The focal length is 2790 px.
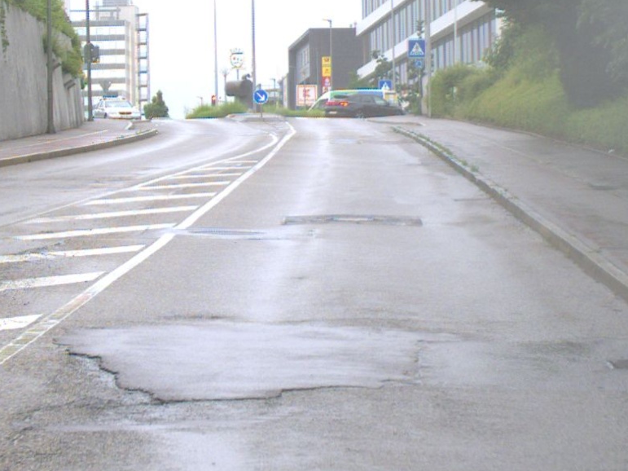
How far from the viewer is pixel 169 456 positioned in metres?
11.5

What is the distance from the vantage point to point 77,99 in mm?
76483

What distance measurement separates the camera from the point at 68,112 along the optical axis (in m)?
77.2

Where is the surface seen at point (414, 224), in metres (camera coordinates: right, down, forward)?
(1.04, -0.12, 29.15)

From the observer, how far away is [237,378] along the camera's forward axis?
14496 mm

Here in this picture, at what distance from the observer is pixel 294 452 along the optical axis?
38.3ft

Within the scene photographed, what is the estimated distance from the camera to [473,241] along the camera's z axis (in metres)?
26.2

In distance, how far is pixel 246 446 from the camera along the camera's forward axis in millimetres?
11684

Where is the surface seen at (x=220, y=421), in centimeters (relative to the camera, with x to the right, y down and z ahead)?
(-42, 83, 1262)

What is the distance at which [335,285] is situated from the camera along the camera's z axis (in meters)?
20.6

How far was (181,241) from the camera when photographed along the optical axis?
25.9m

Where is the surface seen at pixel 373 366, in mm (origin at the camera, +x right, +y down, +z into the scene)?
(311, 682, 14736)
